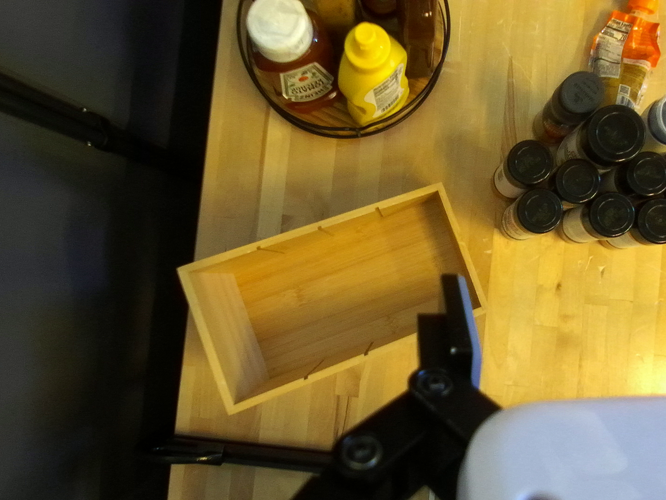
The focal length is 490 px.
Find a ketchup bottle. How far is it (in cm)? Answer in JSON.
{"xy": [293, 56], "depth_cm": 43.0}
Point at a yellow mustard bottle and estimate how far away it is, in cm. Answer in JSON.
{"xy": [373, 74], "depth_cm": 43.6}
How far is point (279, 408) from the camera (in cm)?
57.8
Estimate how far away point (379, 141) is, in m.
0.58
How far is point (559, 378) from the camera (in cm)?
56.8
